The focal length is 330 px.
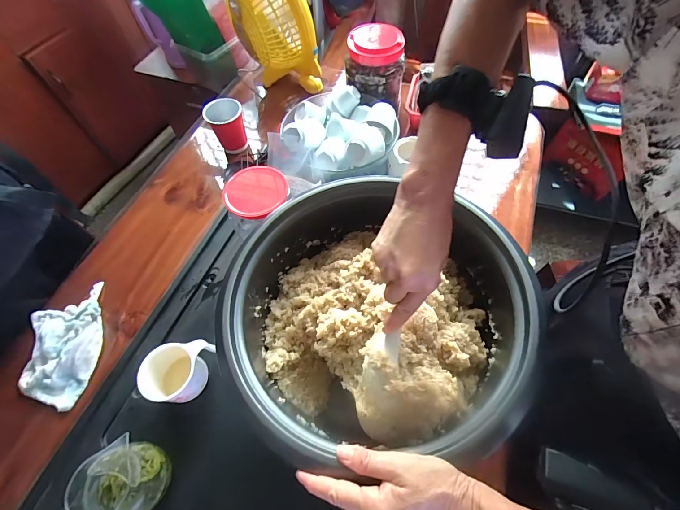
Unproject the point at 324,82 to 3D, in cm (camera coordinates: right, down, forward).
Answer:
(-3.7, -42.4, 80.3)

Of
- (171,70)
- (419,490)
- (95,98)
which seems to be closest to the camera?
(419,490)

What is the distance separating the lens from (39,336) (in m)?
0.501

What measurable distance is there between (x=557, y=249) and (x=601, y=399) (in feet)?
3.631

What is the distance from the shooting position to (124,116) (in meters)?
1.287

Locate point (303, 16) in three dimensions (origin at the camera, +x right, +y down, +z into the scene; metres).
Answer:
(-0.073, -0.480, 0.656)

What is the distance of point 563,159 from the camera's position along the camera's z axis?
3.870 feet

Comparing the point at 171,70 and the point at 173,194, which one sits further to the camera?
the point at 171,70

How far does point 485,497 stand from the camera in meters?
0.262

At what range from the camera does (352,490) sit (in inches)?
11.12

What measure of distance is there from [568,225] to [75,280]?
4.901 ft

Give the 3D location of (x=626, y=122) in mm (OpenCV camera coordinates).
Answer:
(220, -102, 249)

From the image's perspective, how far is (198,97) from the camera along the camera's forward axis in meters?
0.929

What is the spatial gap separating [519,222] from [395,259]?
0.426m

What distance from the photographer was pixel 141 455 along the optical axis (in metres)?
0.406

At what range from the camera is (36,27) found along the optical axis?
3.191ft

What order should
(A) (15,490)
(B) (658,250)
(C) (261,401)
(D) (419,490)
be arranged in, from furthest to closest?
(A) (15,490) > (C) (261,401) > (D) (419,490) > (B) (658,250)

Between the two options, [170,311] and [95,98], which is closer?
[170,311]

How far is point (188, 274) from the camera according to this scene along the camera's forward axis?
579 millimetres

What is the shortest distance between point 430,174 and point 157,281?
1.665 feet

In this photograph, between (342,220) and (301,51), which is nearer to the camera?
(342,220)

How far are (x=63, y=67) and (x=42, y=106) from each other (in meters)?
0.179

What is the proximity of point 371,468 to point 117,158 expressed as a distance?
1.605 metres
